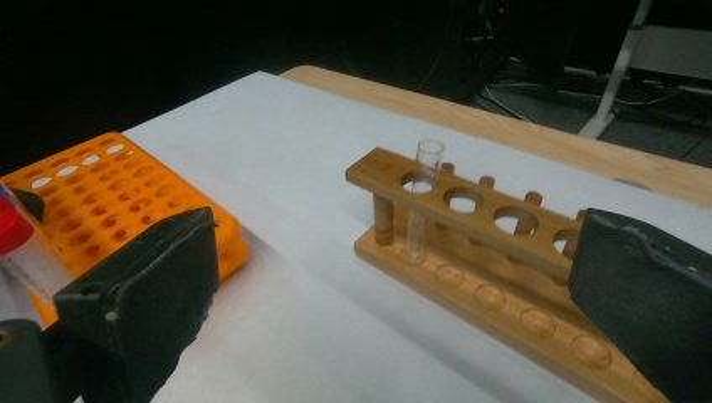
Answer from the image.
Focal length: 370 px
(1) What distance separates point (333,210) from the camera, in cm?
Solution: 33.8 cm, roughly.
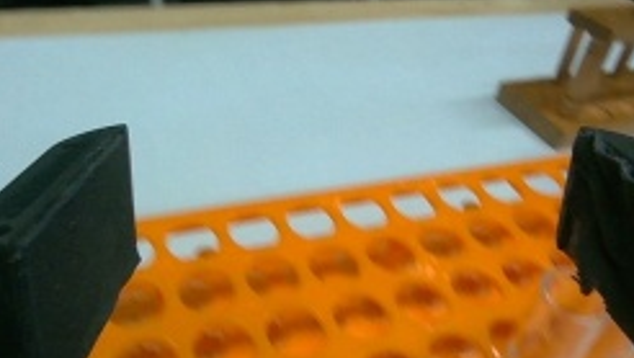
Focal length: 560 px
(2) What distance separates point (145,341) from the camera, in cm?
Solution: 16.8 cm, roughly.
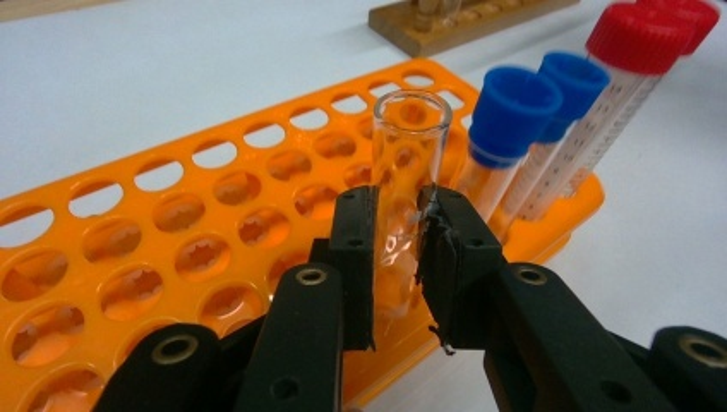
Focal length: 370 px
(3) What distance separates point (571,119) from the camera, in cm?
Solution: 9.3 cm, roughly.
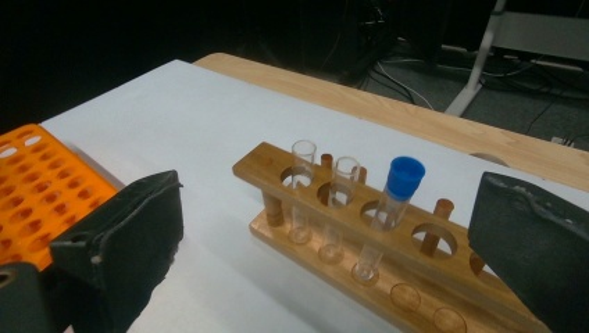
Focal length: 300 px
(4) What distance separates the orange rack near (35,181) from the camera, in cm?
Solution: 27.6 cm, roughly.
